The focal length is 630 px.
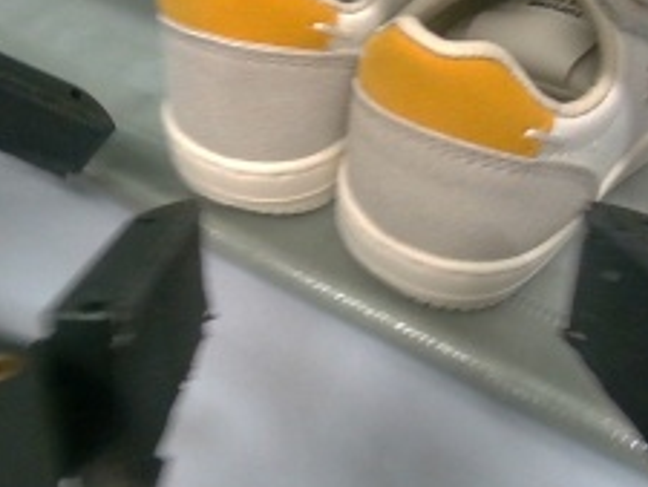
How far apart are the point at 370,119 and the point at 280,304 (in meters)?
0.059

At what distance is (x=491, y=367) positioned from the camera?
15.3cm

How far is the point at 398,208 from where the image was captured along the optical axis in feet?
0.481

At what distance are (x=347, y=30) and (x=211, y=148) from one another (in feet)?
0.167

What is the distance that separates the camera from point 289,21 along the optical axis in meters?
0.136

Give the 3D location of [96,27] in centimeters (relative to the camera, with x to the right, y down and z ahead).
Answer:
(-9.0, -8.5, 24.3)

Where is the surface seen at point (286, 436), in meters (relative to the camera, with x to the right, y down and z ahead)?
(-0.009, 0.046, 0.151)

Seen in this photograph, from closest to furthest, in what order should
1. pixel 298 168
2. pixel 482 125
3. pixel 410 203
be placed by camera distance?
pixel 482 125 < pixel 410 203 < pixel 298 168

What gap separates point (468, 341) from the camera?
0.515 feet

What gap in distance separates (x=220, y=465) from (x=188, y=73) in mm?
94

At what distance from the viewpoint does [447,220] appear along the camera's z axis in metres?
0.142

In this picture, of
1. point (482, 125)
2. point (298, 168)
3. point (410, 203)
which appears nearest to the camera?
point (482, 125)

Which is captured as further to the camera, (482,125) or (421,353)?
(421,353)

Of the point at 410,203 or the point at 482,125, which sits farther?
the point at 410,203

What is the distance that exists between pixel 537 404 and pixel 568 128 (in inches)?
2.79

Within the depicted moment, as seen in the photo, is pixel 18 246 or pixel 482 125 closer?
pixel 482 125

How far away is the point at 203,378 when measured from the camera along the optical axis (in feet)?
0.525

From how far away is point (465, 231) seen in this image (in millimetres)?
144

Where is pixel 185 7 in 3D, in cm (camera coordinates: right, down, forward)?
(-3.2, -5.4, 14.1)

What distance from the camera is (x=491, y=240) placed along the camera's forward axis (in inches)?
5.66

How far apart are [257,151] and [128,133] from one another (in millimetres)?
67

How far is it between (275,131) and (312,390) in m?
0.066

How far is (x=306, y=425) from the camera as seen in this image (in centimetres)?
15.3
